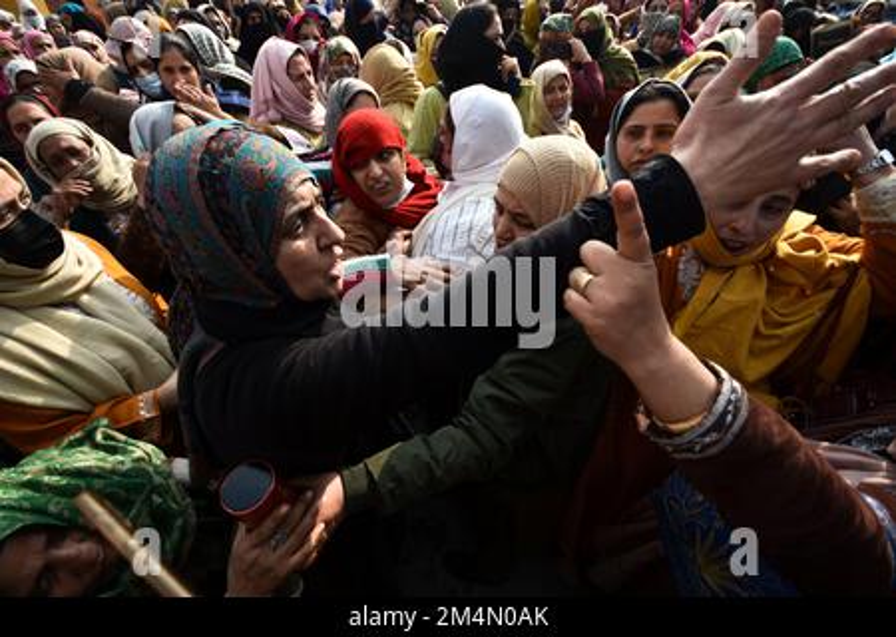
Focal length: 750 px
Seen from the camera, the green jacket sleeve located at (x=496, y=428) lies further off than the wooden stick located at (x=126, y=542) by about 29.1 centimeters.
Out of the white headscarf located at (x=470, y=176) and the beaded bracelet located at (x=709, y=423), the one further from the camera is the white headscarf.
The depth of the yellow shawl located at (x=777, y=305) is 132.2 centimeters.
The distance separating the green jacket sleeve located at (x=496, y=428) and the wooden stick located at (x=126, y=542) is roughly 49.6 centimeters.
Of the point at (x=66, y=395) and the point at (x=391, y=478), the lower depth value goes to the point at (x=391, y=478).
Measured point to point, the point at (x=825, y=120) and the white headscarf located at (x=470, y=176) are 118.1 centimeters apart.
